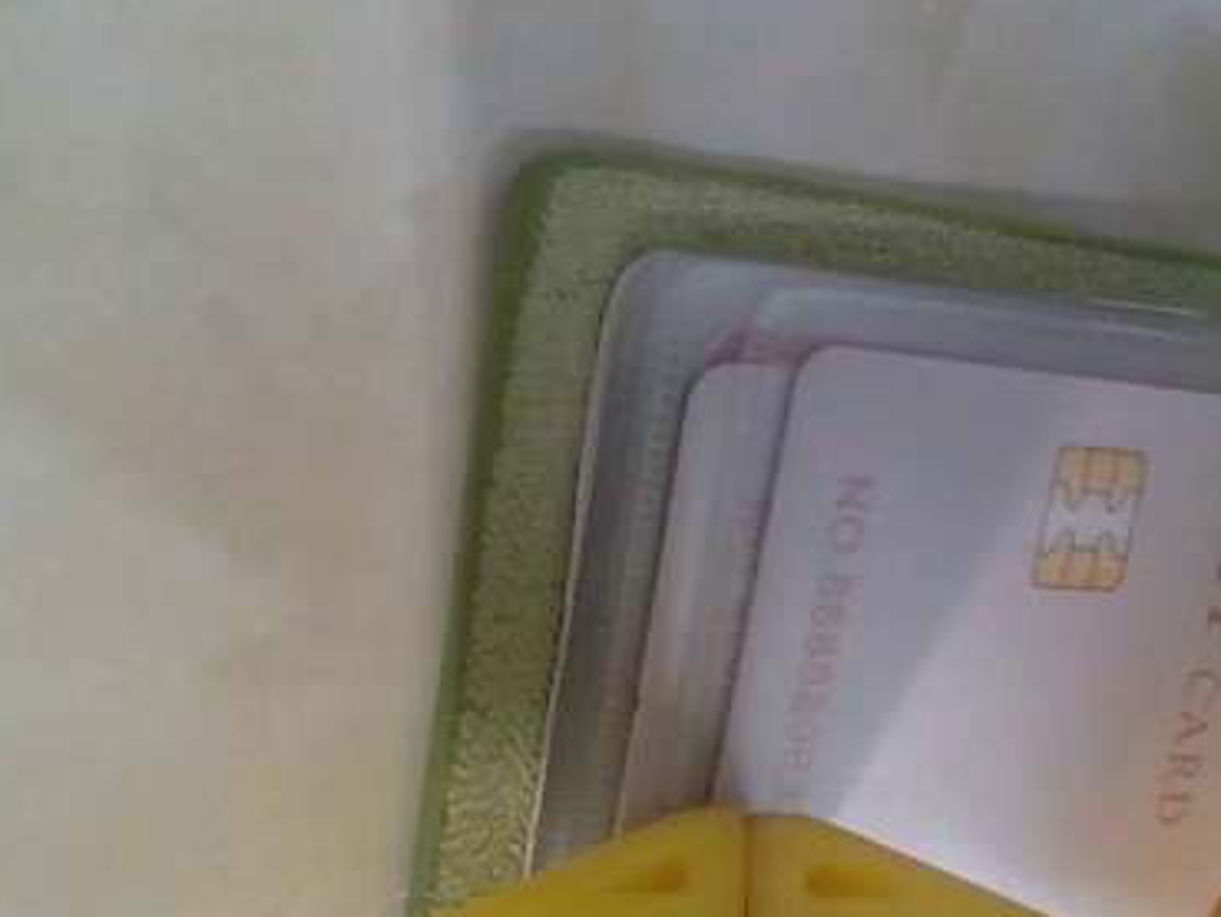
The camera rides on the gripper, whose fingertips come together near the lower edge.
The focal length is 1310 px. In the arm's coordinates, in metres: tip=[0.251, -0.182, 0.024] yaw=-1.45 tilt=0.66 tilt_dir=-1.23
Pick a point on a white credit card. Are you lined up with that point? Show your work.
White credit card: at (1024, 660)
Where the gripper would land if lowered vertically: (655, 800)
Offset right in the picture ≈ 0.024 m
Offset up in the picture ≈ 0.012 m
Picture right, in the arm's axes = (cos(yaw), sin(yaw)) = (cos(-1.45), sin(-1.45)) = (0.121, -0.993)
Picture up, in the arm's axes = (-sin(yaw), cos(yaw)) = (0.993, 0.121)
Move = offset right × picture right + offset up × picture up = 0.024 × (0.121, -0.993) + 0.012 × (0.993, 0.121) = (0.015, -0.022) m
New position = tip + move = (0.251, -0.182) + (0.015, -0.022) = (0.266, -0.204) m
Length of the move = √(0.015² + (-0.022)²) = 0.027 m
Lined up (within 0.02 m)? 0.027 ≥ 0.02, so no
